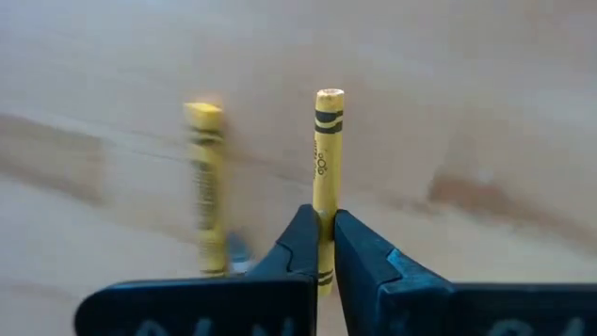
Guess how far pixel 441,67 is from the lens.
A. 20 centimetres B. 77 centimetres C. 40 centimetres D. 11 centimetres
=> D
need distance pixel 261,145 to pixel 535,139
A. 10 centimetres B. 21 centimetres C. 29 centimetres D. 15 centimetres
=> A
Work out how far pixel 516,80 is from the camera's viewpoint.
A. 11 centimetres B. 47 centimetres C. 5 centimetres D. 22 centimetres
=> A
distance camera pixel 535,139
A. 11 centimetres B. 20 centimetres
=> A
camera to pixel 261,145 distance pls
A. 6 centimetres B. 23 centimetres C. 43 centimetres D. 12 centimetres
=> D
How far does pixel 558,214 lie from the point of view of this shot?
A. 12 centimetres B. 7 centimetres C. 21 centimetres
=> A
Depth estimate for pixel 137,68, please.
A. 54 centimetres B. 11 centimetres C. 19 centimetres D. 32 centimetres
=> B
